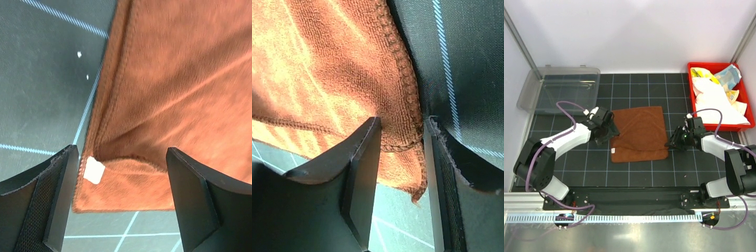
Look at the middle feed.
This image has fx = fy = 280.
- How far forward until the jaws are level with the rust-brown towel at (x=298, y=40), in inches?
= 2.1
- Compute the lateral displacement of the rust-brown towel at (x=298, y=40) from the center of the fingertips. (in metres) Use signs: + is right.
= -0.065
